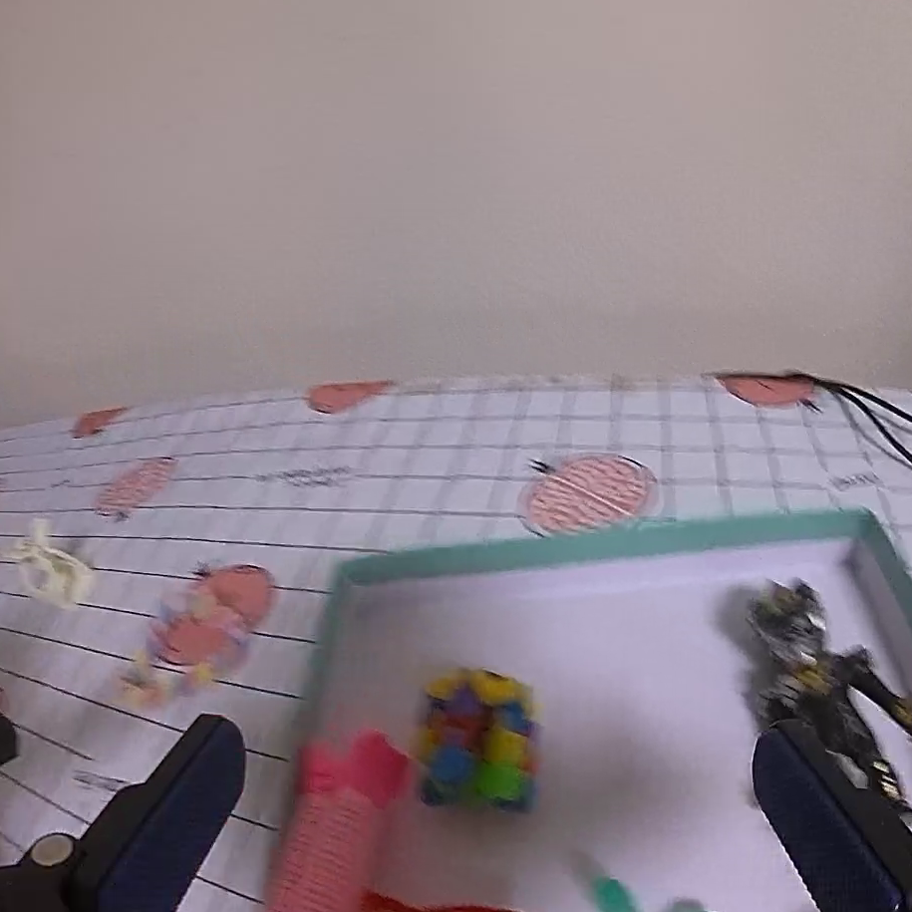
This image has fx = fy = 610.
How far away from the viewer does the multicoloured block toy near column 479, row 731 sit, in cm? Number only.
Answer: 18.1
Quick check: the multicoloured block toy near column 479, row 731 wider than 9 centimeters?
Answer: no
